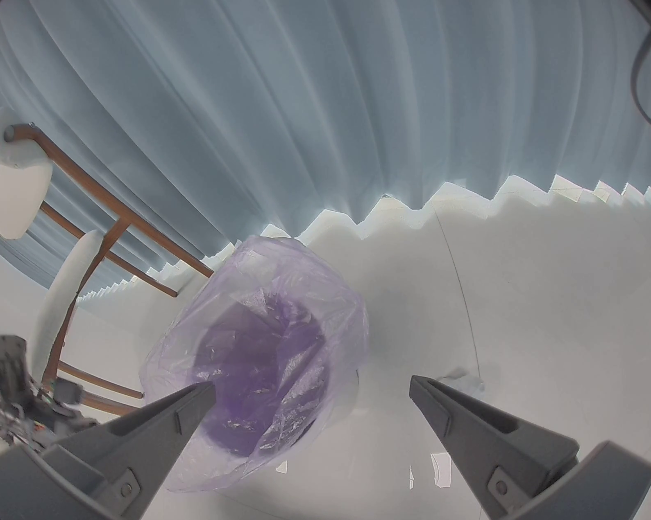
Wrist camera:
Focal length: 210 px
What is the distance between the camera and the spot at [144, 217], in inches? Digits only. 22.3
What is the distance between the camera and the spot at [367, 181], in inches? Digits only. 21.1
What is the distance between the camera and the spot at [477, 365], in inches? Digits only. 12.9
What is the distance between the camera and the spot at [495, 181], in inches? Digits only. 17.4
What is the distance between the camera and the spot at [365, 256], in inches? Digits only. 22.3
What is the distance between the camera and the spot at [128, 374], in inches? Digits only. 24.0
